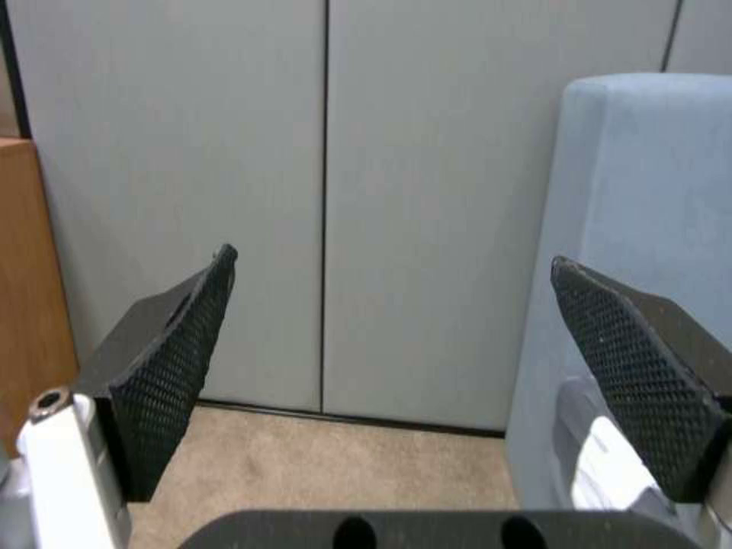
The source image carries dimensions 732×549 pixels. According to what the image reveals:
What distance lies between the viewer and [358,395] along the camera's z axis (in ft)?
2.685

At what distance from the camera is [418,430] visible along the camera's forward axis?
83.3 cm

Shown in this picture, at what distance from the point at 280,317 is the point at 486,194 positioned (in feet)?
1.472

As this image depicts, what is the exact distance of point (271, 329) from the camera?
0.789 m

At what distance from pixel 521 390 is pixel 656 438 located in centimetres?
68.3

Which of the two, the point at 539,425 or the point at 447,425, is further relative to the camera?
the point at 447,425

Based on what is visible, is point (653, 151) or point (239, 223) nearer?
point (653, 151)

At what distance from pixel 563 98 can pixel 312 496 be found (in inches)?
26.47

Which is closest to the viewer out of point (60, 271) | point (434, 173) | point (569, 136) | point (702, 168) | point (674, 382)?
point (674, 382)

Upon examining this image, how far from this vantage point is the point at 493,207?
0.687 m

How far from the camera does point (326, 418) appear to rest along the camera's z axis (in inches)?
33.07

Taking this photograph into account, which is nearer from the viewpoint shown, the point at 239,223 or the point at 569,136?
the point at 569,136

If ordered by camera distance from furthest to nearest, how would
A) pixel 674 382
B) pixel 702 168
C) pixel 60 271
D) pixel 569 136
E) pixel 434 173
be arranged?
pixel 60 271
pixel 434 173
pixel 569 136
pixel 702 168
pixel 674 382

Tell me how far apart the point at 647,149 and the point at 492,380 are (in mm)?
433

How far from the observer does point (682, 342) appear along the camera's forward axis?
0.077 m

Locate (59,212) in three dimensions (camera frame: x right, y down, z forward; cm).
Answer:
(-62.1, -10.0, 74.3)

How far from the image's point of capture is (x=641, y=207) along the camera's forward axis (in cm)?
49.7

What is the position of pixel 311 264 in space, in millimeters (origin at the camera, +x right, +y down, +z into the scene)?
(-110, -19, 743)

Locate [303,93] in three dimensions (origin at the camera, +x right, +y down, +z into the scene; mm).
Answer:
(-113, -246, 657)

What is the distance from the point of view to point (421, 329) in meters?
0.764

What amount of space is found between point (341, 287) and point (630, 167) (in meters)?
0.495

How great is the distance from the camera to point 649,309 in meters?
0.086

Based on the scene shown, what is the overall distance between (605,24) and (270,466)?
0.836m
